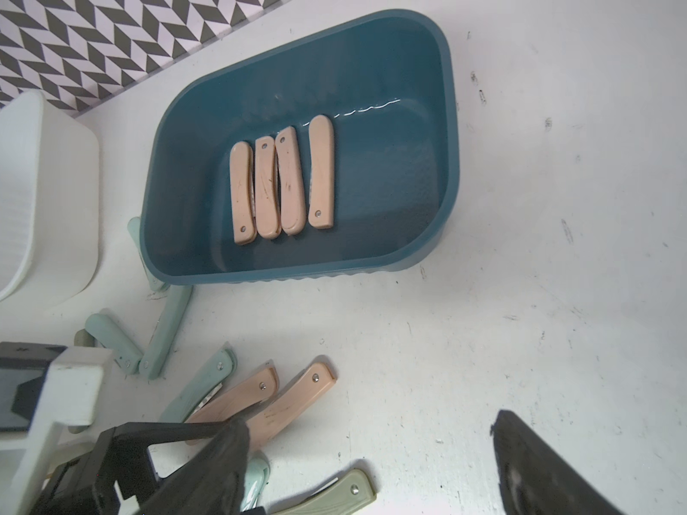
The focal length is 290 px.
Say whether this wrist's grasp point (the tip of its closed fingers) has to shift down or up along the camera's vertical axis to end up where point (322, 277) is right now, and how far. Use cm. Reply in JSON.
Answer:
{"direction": "up", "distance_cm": 3.7}

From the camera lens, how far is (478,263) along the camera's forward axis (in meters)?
0.204

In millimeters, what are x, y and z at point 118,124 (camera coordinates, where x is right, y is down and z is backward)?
(-295, -163, -381)

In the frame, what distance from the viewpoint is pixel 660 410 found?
15.7cm

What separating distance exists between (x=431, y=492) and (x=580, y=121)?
0.257m

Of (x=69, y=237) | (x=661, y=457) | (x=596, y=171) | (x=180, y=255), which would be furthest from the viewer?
(x=69, y=237)

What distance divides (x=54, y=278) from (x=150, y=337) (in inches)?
5.61

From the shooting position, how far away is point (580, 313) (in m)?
0.179

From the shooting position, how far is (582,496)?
58 millimetres

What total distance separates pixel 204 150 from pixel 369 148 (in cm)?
16.4

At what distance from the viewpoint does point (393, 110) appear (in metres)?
0.244

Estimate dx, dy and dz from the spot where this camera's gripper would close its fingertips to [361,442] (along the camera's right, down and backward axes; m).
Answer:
(0.008, 0.069, -0.108)

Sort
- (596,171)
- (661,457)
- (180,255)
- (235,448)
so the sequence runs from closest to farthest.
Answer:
(235,448), (661,457), (596,171), (180,255)

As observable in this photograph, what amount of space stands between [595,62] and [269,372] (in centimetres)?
32.7

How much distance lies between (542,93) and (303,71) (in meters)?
0.183

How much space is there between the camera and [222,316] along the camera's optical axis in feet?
0.854

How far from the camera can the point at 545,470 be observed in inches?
2.58

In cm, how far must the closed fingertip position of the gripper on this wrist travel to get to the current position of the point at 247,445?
3.8

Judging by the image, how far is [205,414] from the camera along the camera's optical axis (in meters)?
0.236

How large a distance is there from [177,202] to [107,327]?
151 mm

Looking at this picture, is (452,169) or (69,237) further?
(69,237)

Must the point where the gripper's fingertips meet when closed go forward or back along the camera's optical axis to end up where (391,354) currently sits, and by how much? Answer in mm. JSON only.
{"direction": "forward", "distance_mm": 115}

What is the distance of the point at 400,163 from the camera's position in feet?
0.777

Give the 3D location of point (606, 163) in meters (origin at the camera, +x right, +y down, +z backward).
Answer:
(0.176, -0.059, -0.195)

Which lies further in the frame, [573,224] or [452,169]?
[573,224]

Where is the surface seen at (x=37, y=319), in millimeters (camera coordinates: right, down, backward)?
(-365, 69, -342)

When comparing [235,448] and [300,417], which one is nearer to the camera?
[235,448]
